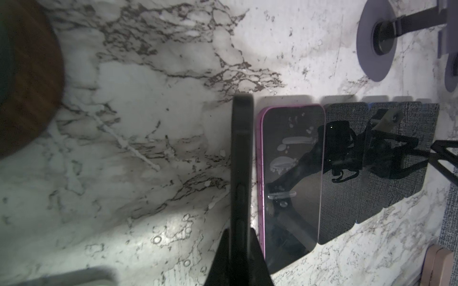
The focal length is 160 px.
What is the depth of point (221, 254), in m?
0.071
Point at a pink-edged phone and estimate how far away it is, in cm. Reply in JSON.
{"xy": [290, 129], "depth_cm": 13.3}
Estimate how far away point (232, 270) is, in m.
0.061
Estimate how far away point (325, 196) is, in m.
0.171
